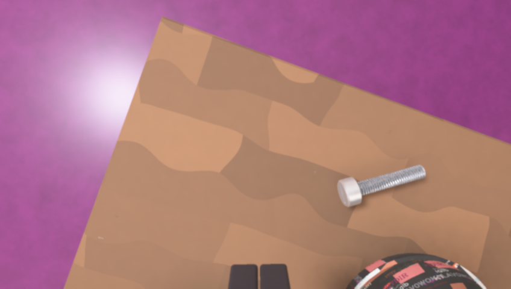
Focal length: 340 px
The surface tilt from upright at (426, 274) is 49°.
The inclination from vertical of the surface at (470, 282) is 10°.
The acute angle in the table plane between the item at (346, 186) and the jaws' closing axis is 14°.
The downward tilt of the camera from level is 84°.
